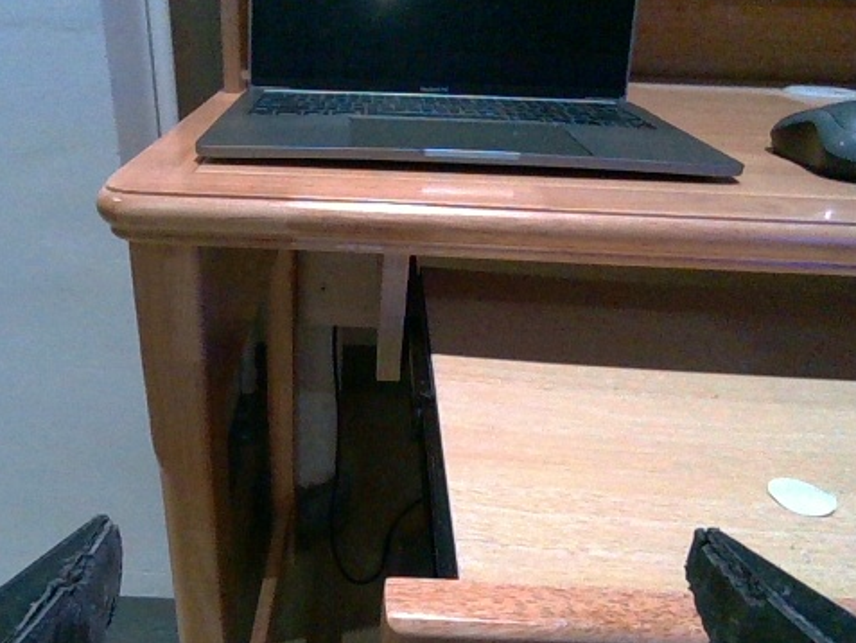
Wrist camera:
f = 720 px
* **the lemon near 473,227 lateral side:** can't see any lemon
